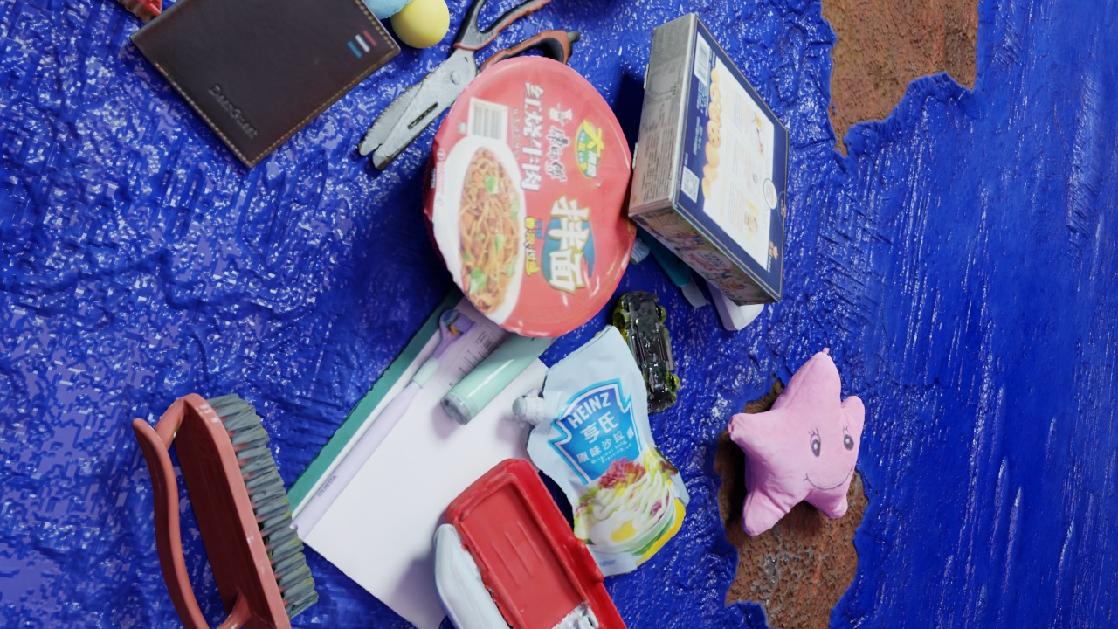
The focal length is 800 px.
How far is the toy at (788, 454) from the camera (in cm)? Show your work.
Edges: (828, 348), (828, 517)
True span ≈ 16.0 cm
Span in the image = 517 − 348 = 169 px
Depth = focal length × true span / span in the image = 800 × 16.0 / 169 = 75.7 cm
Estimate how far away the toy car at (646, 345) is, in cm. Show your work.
Edges: (628, 292), (673, 404)
True span ≈ 10.2 cm
Span in the image = √((673 − 628)² + (404 − 292)²) = 121 px
Depth = focal length × true span / span in the image = 800 × 10.2 / 121 = 67.4 cm
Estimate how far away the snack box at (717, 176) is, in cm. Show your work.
Edges: (685, 15), (776, 301)
True span ≈ 25.2 cm
Span in the image = √((776 − 685)² + (301 − 15)²) = 300 px
Depth = focal length × true span / span in the image = 800 × 25.2 / 300 = 67.2 cm
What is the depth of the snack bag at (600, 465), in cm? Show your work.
Edges: (556, 363), (651, 556)
True span ≈ 17.0 cm
Span in the image = √((651 − 556)² + (556 − 363)²) = 215 px
Depth = focal length × true span / span in the image = 800 × 17.0 / 215 = 63.3 cm
